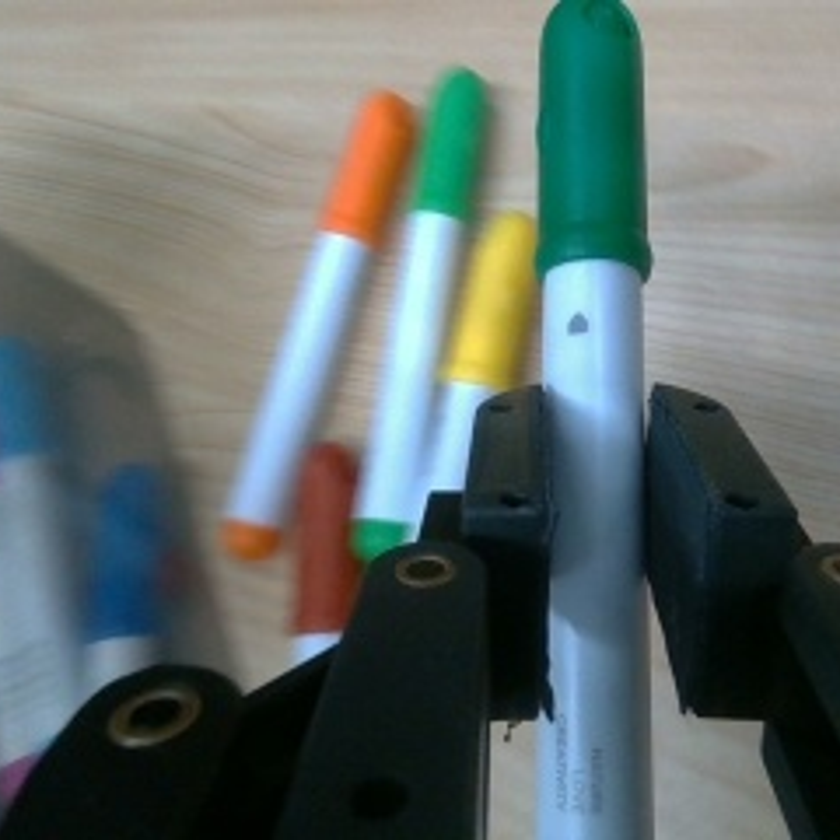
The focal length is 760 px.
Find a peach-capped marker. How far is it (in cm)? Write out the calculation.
Position in the image: (376, 166)
Endpoints: (241, 554), (397, 96)
Size in the image = √((397 - 241)² + (554 - 96)²) = 484 px
True size ≈ 13.4 cm
Depth = focal length × true size / size in the image = 760 × 13.4 / 484 = 21.0 cm
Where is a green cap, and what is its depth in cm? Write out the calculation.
Position in the image: (589, 120)
Endpoints: (539, 138), (641, 140)
Size in the image = √((641 - 539)² + (140 - 138)²) = 102 px
True size ≈ 1.4 cm
Depth = focal length × true size / size in the image = 760 × 1.4 / 102 = 10.4 cm
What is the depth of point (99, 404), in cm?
21.6
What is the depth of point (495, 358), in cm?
18.3
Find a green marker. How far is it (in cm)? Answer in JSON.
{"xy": [390, 491], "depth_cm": 18.2}
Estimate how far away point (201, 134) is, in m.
0.26
